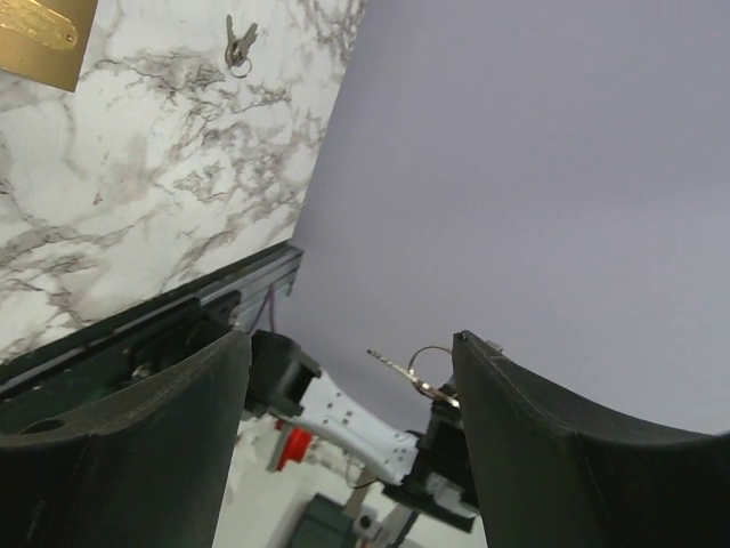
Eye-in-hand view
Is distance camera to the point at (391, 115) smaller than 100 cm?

yes

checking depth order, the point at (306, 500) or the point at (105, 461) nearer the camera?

the point at (105, 461)

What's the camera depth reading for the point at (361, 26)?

65.9 cm

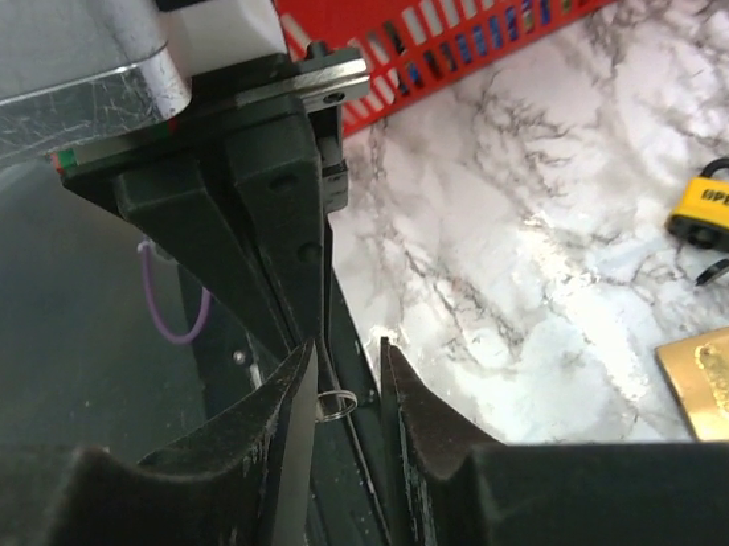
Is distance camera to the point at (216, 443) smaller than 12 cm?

yes

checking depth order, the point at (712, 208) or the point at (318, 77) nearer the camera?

the point at (318, 77)

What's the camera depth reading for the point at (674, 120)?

39.3 cm

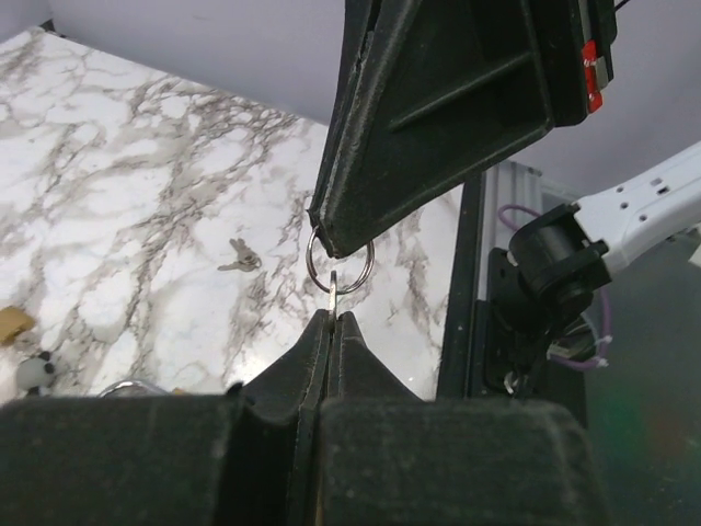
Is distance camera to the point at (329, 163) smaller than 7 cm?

no

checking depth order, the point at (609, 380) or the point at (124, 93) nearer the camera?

the point at (609, 380)

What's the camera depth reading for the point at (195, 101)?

62.8 cm

